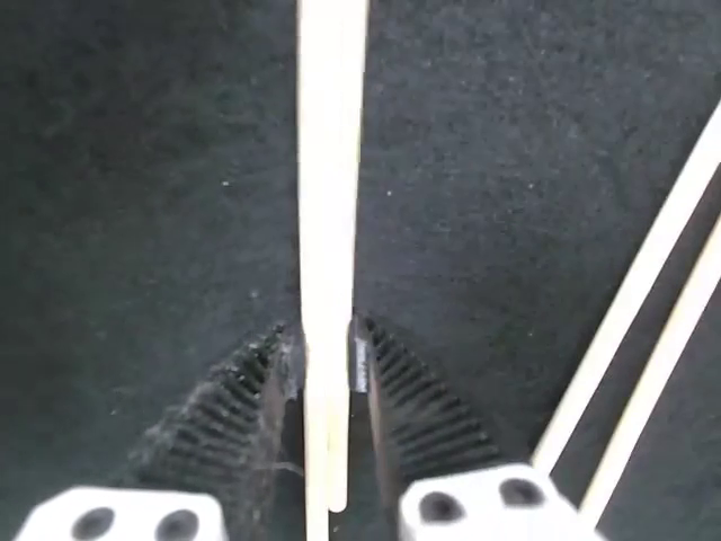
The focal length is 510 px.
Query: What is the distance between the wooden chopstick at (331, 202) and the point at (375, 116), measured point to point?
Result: ~2.0 cm
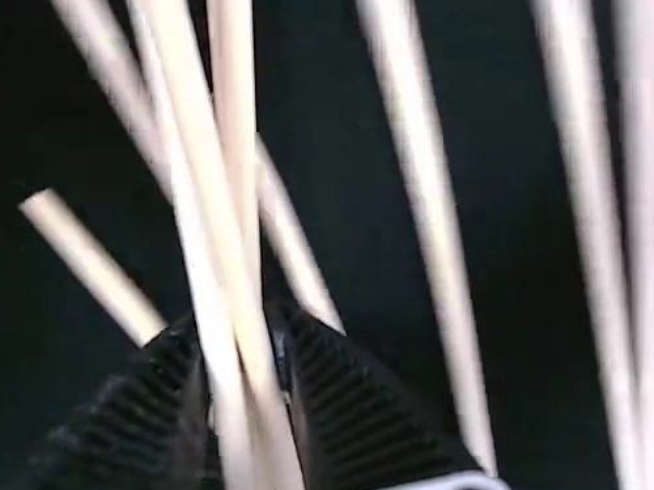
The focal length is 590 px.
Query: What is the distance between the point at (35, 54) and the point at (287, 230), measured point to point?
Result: ~5.9 cm
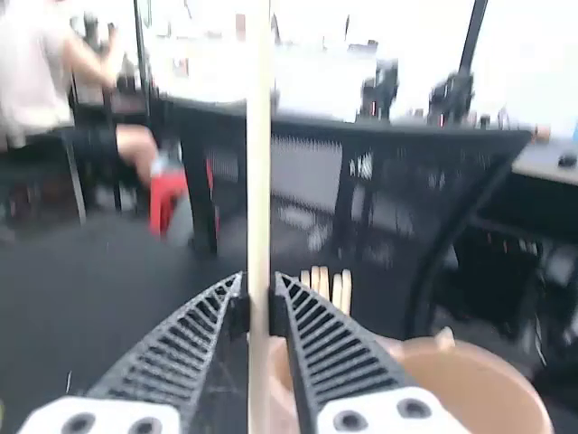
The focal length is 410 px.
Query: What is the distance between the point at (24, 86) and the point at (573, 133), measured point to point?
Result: ~221.8 cm
